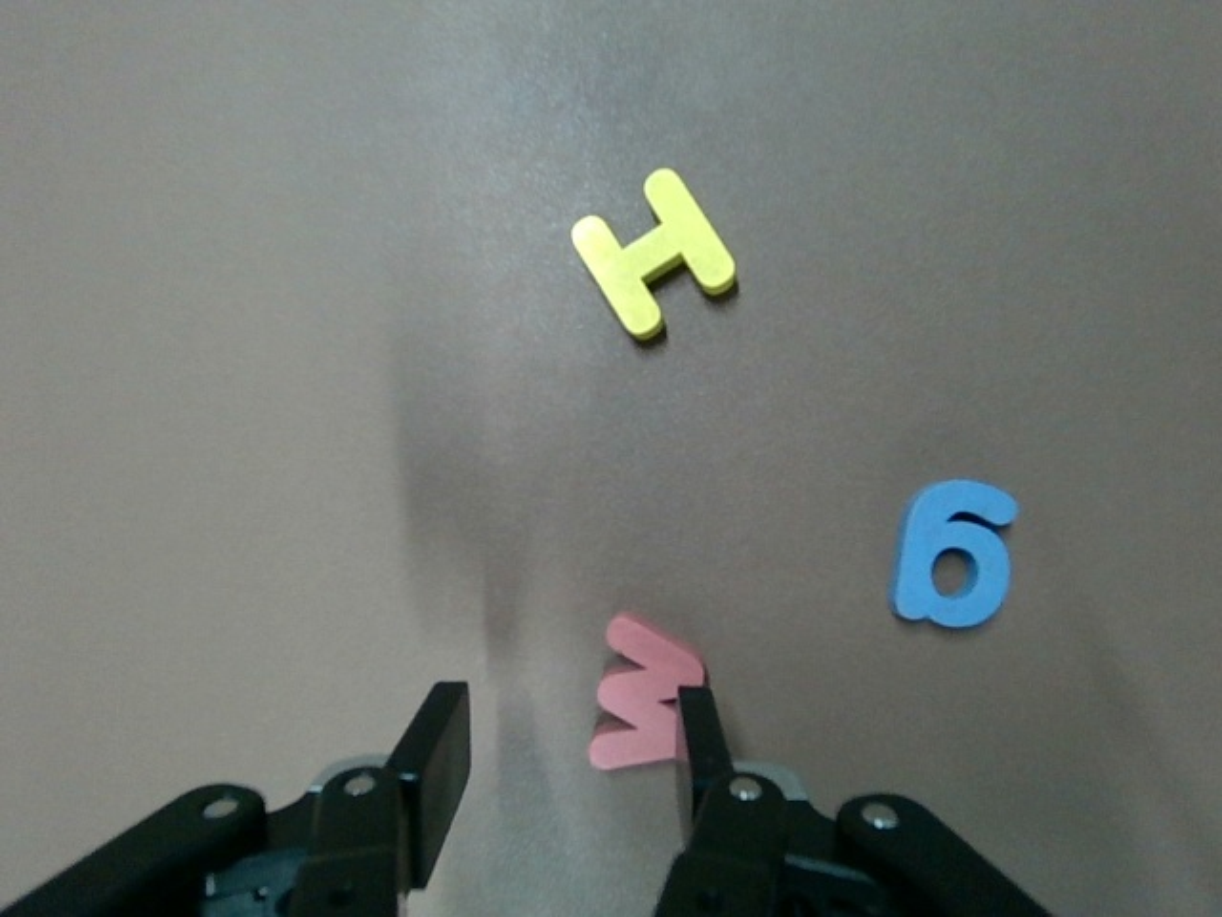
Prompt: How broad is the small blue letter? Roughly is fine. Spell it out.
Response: Twenty-four millimetres.

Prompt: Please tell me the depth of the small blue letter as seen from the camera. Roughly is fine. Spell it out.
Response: One hundred sixty-five millimetres.

